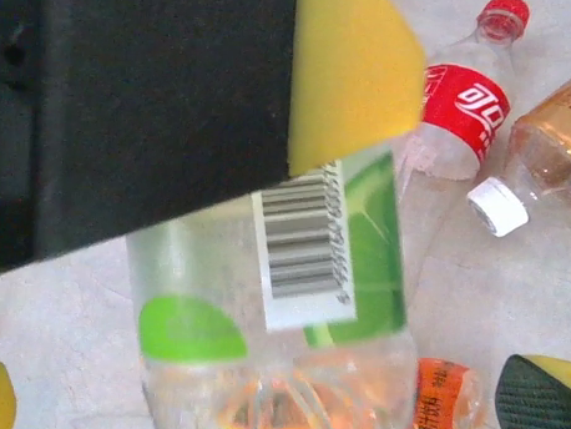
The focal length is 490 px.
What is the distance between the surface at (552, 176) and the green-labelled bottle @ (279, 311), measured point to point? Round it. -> Roughly 25 centimeters in a straight line.
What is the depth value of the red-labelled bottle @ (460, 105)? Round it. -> It's 30 centimeters away.
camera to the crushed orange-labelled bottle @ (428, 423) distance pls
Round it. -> Depth: 21 centimeters.
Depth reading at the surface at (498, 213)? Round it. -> That's 27 centimeters.
